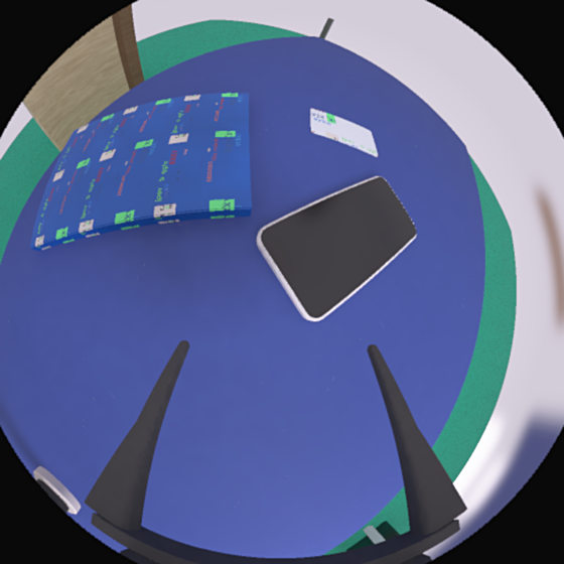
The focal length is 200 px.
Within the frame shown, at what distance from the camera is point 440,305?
6.89 inches

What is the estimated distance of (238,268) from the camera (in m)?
0.13

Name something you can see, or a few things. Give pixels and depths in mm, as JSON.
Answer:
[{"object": "card", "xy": [341, 131], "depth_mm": 173}, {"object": "phone", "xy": [336, 245], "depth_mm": 139}, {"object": "book", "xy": [150, 169], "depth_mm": 109}]

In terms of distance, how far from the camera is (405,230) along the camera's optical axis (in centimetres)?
16.1

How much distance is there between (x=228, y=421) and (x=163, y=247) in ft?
0.43

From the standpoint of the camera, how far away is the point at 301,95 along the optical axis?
17.2 centimetres

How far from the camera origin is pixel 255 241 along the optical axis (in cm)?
13.4

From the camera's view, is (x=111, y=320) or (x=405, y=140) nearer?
(x=111, y=320)

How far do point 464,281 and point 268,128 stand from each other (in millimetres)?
319

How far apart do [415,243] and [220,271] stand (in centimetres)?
19.3

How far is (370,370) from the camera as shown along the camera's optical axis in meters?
0.14

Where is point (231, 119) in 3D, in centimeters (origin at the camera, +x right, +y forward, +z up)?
(-4.6, 13.0, 14.6)

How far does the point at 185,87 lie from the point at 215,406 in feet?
1.12

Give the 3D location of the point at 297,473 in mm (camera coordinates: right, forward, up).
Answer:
(14, 116, -171)

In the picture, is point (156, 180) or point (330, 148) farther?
point (330, 148)

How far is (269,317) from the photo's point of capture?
0.425 feet

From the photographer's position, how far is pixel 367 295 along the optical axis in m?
0.15
